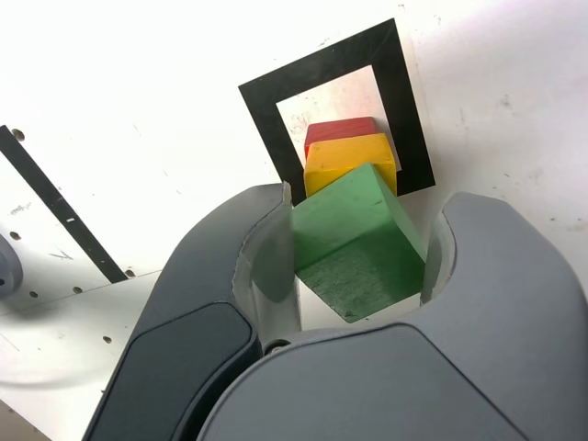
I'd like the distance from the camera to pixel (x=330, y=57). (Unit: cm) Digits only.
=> 20.7
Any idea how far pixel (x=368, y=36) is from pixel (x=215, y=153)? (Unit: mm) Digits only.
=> 121
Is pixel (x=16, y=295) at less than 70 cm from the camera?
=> Yes.
